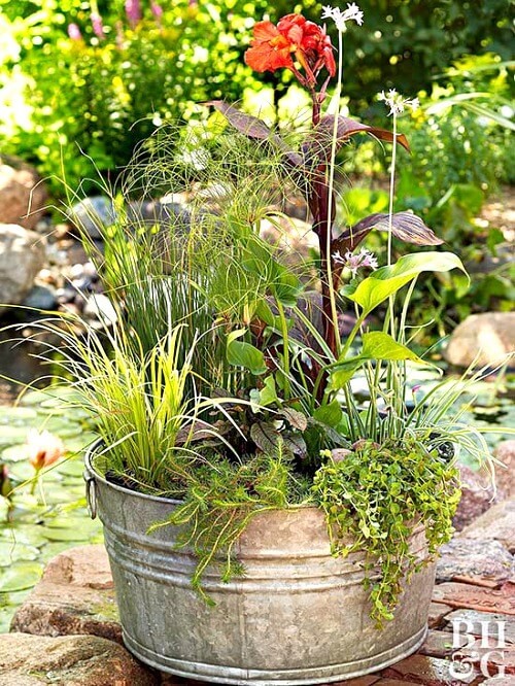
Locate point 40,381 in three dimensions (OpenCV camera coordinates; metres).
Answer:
(-1.07, 0.19, 5.15)

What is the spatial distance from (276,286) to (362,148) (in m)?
6.00

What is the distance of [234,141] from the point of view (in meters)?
2.04

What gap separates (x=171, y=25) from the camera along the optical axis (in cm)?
809

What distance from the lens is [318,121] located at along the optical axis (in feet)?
6.49

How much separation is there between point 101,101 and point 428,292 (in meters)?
3.01

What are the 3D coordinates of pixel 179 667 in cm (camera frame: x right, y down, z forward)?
(-14, 58, 185)

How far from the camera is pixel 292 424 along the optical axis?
6.00ft

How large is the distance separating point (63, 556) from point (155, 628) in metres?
0.80

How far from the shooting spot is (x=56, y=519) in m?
3.45

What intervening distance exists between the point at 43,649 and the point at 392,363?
86cm

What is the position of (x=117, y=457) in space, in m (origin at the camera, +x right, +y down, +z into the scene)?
(-0.26, 0.22, 1.96)

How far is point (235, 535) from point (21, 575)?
1.51m

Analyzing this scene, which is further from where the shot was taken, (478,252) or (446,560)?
(478,252)

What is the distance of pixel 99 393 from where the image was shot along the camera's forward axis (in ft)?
6.47

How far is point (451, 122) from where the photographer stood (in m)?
6.95

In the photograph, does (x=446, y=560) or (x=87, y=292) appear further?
(x=87, y=292)

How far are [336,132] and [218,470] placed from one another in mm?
630

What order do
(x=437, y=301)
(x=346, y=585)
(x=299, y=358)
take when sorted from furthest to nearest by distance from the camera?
(x=437, y=301)
(x=299, y=358)
(x=346, y=585)

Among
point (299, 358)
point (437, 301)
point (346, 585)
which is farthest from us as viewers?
point (437, 301)

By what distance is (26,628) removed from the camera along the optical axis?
89.0 inches

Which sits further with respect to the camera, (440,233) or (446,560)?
(440,233)

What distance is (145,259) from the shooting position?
2029 mm
